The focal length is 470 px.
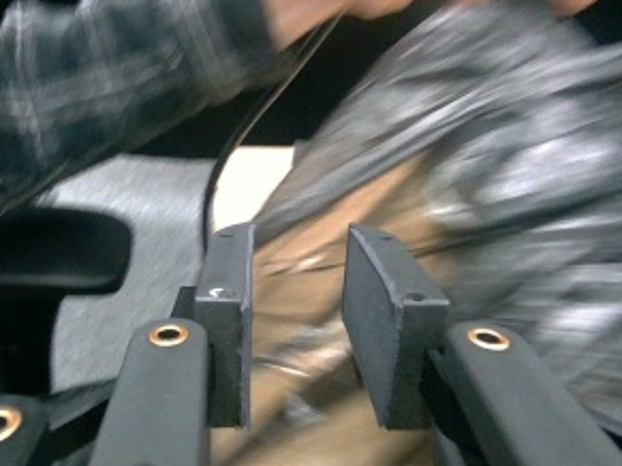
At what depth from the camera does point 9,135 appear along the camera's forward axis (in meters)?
0.256

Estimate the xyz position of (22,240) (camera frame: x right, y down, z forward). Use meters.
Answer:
(-0.232, 0.006, 0.348)

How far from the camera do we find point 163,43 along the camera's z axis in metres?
0.248

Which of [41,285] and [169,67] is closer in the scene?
[169,67]

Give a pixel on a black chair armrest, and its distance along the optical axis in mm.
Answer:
(16,253), 338 mm

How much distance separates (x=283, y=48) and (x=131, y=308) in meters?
0.992

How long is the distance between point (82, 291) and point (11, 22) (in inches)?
7.51

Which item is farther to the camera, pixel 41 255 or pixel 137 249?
pixel 137 249

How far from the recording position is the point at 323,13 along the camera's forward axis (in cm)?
25.5

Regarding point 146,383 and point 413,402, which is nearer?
point 146,383

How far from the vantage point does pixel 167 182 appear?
4.860 ft

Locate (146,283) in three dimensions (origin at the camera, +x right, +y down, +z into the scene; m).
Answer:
(-0.430, 0.132, 1.174)

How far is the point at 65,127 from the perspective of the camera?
260mm

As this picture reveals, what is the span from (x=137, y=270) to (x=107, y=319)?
167 mm

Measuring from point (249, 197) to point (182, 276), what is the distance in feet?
2.738

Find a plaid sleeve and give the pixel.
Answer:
(16, 75)

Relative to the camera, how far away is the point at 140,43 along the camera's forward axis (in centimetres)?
24.8

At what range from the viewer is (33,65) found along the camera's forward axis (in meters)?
0.247

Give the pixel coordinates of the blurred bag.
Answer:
(539,184)

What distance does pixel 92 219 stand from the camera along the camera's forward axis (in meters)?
0.380
